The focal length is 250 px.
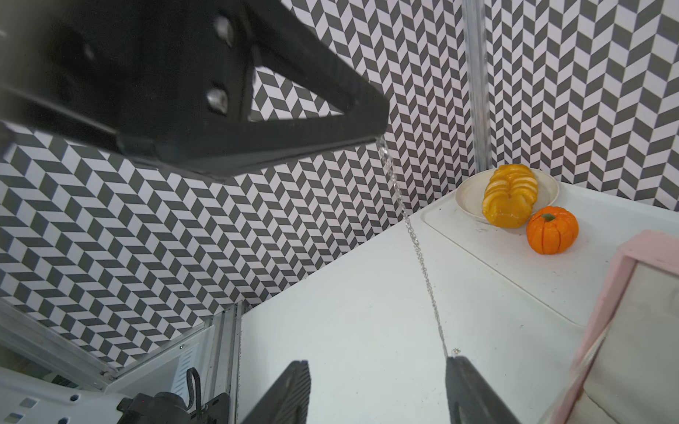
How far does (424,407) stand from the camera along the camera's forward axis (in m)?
0.294

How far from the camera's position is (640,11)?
306 mm

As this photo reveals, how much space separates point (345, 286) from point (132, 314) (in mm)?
467

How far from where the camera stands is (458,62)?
1.826ft

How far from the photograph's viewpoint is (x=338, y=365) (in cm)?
38.2

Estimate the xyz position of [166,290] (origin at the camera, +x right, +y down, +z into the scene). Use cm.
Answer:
(-37.5, 16.3, 56.3)

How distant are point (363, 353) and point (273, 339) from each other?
0.635 feet

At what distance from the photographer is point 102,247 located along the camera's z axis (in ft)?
1.618

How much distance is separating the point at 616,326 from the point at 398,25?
0.543 m

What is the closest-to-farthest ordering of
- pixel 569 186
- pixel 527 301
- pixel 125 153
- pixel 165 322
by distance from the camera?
pixel 125 153
pixel 527 301
pixel 569 186
pixel 165 322

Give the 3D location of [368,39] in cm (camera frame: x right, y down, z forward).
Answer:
(5.8, -31.1, 48.7)

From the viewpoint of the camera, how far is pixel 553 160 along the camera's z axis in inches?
19.24

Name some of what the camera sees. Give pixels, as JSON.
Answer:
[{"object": "jewelry chain", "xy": [416, 246]}]

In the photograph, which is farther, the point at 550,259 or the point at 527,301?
the point at 550,259

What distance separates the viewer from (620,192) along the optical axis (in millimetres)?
396

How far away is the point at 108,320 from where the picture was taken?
550mm

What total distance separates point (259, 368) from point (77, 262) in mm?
386

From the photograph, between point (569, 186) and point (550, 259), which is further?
point (569, 186)
